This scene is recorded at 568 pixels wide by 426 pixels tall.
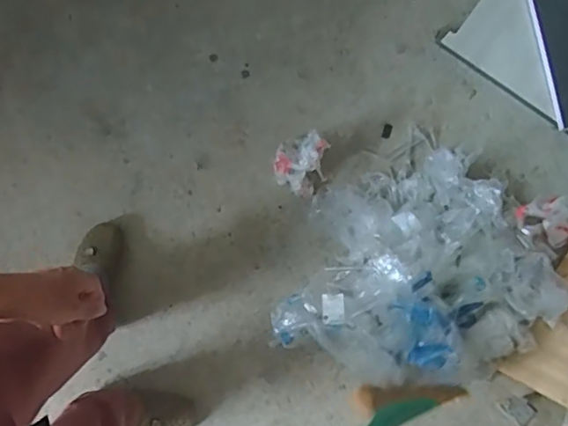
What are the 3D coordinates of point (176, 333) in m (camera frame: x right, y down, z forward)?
(-0.225, 0.252, 1.190)

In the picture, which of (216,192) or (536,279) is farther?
(216,192)

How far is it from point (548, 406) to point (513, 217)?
40.5cm

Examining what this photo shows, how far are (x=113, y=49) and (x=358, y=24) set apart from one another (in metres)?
0.615

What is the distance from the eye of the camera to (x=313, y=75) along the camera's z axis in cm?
135.9

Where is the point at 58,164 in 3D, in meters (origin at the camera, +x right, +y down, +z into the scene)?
(-0.513, -0.111, 1.291)

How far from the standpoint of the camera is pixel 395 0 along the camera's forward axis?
1.410 meters

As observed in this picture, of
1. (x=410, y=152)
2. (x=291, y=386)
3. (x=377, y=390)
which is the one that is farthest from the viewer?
(x=410, y=152)

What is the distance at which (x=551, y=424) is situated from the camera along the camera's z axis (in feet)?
3.927

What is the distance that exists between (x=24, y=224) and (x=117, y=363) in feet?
1.206

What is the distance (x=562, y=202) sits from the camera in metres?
1.223

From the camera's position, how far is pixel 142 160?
1285mm

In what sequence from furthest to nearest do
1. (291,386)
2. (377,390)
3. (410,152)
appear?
(410,152) → (291,386) → (377,390)

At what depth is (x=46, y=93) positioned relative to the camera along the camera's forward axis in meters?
1.325

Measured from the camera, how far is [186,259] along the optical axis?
122.4cm

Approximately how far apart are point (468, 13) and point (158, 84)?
78.9cm

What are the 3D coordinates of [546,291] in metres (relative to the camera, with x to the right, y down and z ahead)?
(0.532, 0.160, 1.149)

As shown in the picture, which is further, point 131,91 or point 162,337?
point 131,91

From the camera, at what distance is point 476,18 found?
4.607 ft

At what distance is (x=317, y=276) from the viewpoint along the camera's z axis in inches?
47.82

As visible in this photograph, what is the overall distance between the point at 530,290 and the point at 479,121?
1.373 ft

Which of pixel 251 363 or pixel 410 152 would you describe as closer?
pixel 251 363

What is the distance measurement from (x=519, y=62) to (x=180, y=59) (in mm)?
824
